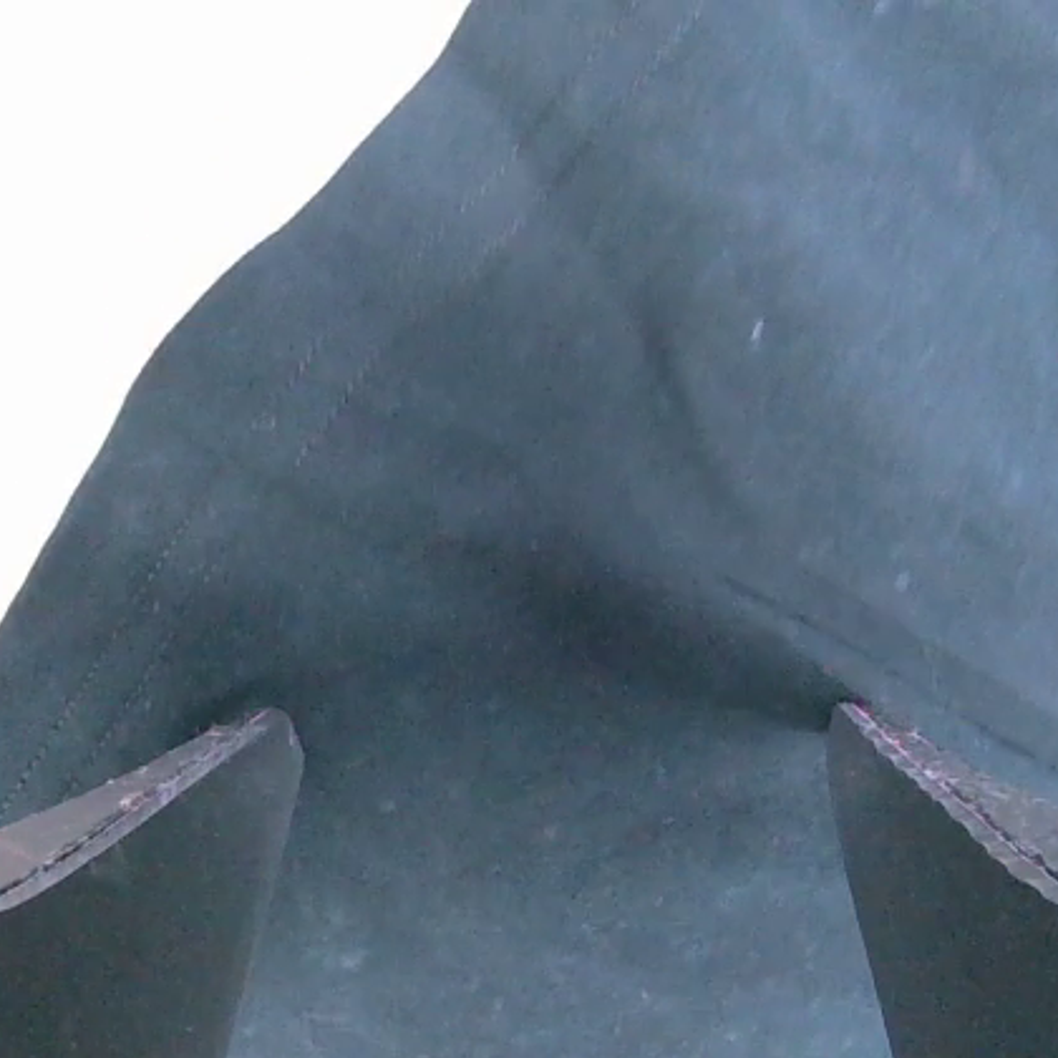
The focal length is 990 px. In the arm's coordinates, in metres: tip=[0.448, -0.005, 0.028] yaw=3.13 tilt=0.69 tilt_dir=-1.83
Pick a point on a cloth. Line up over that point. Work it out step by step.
Cloth: at (734, 366)
Spot straight below the gripper: (553, 711)
Gap right in the picture ≈ 0.027 m
Gap up in the picture ≈ 0.052 m
Picture right, in the arm's axes = (cos(yaw), sin(yaw)) = (cos(3.13), sin(3.13)) = (-1.000, 0.012)
Picture up, in the arm's axes = (-sin(yaw), cos(yaw)) = (-0.012, -1.000)
Move = gap right * picture right + gap up * picture up = 0.027 * (-1.000, 0.012) + 0.052 * (-0.012, -1.000) = (-0.028, -0.052) m
New position = tip + move = (0.448, -0.005) + (-0.028, -0.052) = (0.420, -0.057) m
Distance to move = sqrt((-0.028)^2 + (-0.052)^2) = 0.059 m
Lined up to begin with (within 0.02 m)? 0.059 >= 0.02, so no
